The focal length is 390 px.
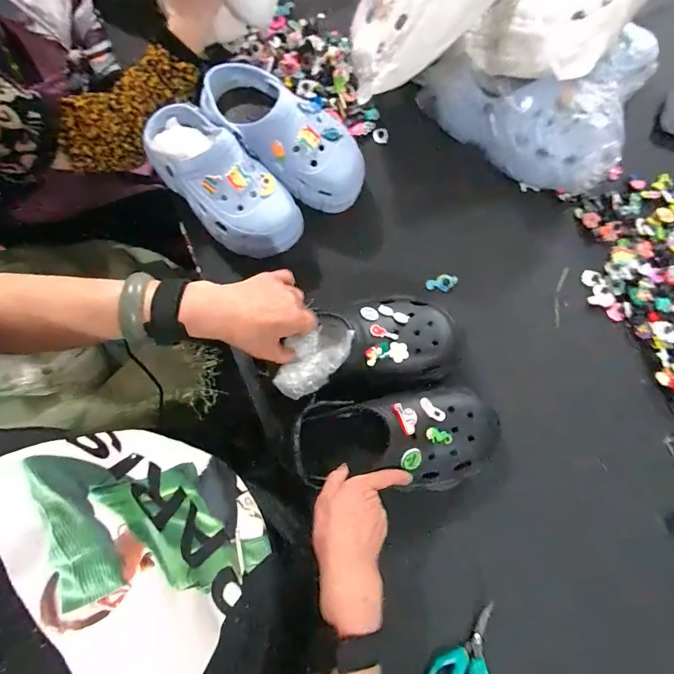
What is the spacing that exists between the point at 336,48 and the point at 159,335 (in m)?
0.575

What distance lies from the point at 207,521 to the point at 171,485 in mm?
41

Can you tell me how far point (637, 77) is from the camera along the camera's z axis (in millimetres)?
580

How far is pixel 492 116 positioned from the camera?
0.553 m

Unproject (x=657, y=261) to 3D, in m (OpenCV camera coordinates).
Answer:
(0.473, -0.112, 0.578)

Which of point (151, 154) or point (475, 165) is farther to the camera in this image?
point (475, 165)

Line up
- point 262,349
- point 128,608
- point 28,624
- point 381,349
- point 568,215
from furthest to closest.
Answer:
point 568,215
point 381,349
point 262,349
point 128,608
point 28,624

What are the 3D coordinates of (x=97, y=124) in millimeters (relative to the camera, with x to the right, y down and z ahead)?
(-355, -314, 579)

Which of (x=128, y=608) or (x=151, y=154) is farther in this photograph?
(x=151, y=154)

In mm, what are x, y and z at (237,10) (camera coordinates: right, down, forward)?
(-152, -498, 598)

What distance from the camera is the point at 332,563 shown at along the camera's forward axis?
1.133 ft

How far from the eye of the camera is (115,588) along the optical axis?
205 mm

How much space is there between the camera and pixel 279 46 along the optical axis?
65.3 centimetres

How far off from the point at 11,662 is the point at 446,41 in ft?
2.192

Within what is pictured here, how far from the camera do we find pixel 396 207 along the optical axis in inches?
24.75

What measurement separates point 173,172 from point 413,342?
394 millimetres

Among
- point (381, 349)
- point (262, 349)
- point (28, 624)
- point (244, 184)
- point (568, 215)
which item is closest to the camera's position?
point (28, 624)

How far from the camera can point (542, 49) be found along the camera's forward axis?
459 mm

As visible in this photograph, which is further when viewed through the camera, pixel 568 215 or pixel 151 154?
pixel 568 215

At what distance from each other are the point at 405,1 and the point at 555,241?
0.378 m

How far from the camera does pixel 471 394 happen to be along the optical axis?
47.4cm

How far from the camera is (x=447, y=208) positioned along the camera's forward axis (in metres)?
0.619

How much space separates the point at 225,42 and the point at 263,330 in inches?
22.07
